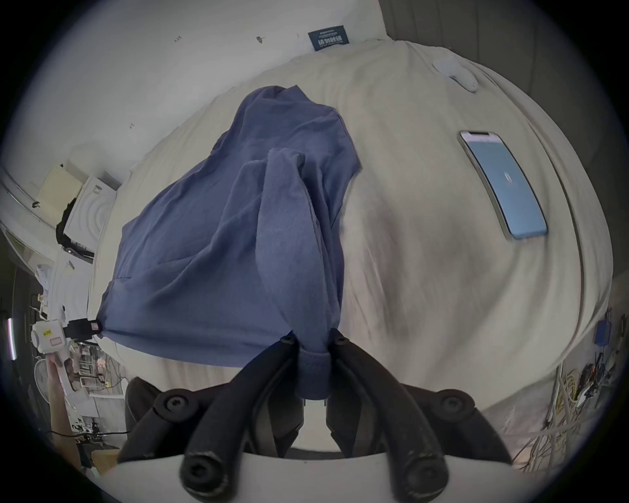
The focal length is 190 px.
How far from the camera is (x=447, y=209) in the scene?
0.136 meters

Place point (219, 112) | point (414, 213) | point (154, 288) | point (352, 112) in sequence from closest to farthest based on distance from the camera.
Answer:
point (414, 213) < point (154, 288) < point (352, 112) < point (219, 112)

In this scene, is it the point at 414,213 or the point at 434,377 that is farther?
the point at 414,213

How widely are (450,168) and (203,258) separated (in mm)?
277

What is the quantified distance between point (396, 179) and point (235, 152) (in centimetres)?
23.7

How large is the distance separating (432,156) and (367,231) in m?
0.116

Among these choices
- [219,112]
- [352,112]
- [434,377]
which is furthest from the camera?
[219,112]

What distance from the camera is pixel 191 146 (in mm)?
377

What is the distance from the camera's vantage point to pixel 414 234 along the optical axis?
0.458ft

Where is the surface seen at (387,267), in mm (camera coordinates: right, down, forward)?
(57, 12, 139)

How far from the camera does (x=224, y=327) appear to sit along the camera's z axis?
0.531 ft

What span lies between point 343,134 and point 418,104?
0.131 m

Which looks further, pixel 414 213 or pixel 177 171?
pixel 177 171

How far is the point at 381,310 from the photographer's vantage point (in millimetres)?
130

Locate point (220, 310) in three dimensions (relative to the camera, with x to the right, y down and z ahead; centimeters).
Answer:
(-9.6, 6.0, 16.9)

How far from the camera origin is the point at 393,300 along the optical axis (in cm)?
12.9

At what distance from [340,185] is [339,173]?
0.015m

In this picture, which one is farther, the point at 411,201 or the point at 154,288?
the point at 154,288

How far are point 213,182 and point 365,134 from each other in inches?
8.71

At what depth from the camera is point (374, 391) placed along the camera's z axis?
0.051 meters

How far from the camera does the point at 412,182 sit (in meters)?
0.154

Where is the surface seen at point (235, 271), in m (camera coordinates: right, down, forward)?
(-0.081, 0.020, 0.180)

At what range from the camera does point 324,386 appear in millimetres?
77
